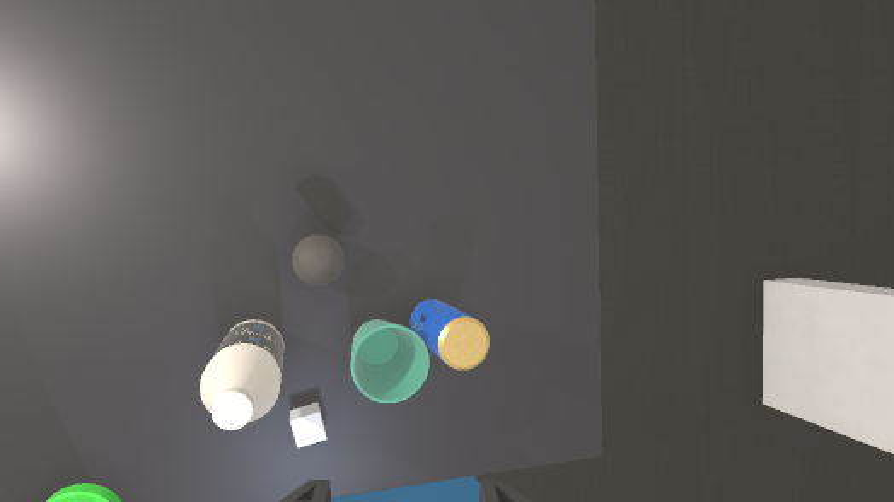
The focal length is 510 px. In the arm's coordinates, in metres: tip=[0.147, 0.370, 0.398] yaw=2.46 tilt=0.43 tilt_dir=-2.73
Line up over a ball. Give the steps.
Ball: pixel (318, 260)
Spot straight below the gripper: (321, 282)
Error right in the image ≈ -0.004 m
Error up in the image ≈ 0.025 m
Image right, in the arm's axes = (cos(yaw), sin(yaw)) = (cos(2.46), sin(2.46)) = (-0.777, 0.630)
Image up, in the arm's axes = (-sin(yaw), cos(yaw)) = (-0.630, -0.777)
Move = error right × image right + error up × image up = -0.004 × (-0.777, 0.630) + 0.025 × (-0.630, -0.777) = (-0.013, -0.022) m
Goal = tip + move = (0.147, 0.370) + (-0.013, -0.022) = (0.134, 0.348) m
Distance to move = √((-0.013)² + (-0.022)²) = 0.026 m
Already lined up (within 0.02 m)? 0.026 ≥ 0.02, so no
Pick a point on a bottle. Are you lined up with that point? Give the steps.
Bottle: pixel (243, 374)
Spot straight below the gripper: (321, 282)
Error right in the image ≈ -0.070 m
Error up in the image ≈ -0.061 m
Image right, in the arm's axes = (cos(yaw), sin(yaw)) = (cos(2.46), sin(2.46)) = (-0.777, 0.630)
Image up, in the arm's axes = (-sin(yaw), cos(yaw)) = (-0.630, -0.777)
Move = error right × image right + error up × image up = -0.070 × (-0.777, 0.630) + (-0.061) × (-0.630, -0.777) = (0.093, 0.003) m
Goal = tip + move = (0.147, 0.370) + (0.093, 0.003) = (0.240, 0.373) m
Distance to move = √(0.093² + 0.003²) = 0.093 m
Lined up (within 0.02 m)? 0.093 ≥ 0.02, so no
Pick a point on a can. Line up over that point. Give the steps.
Can: pixel (451, 333)
Spot straight below the gripper: (321, 282)
Error right in the image ≈ 0.119 m
Error up in the image ≈ -0.042 m
Image right, in the arm's axes = (cos(yaw), sin(yaw)) = (cos(2.46), sin(2.46)) = (-0.777, 0.630)
Image up, in the arm's axes = (-sin(yaw), cos(yaw)) = (-0.630, -0.777)
Move = error right × image right + error up × image up = 0.119 × (-0.777, 0.630) + (-0.042) × (-0.630, -0.777) = (-0.066, 0.108) m
Goal = tip + move = (0.147, 0.370) + (-0.066, 0.108) = (0.081, 0.478) m
Distance to move = √((-0.066)² + 0.108²) = 0.127 m
Already lined up (within 0.02 m)? 0.127 ≥ 0.02, so no
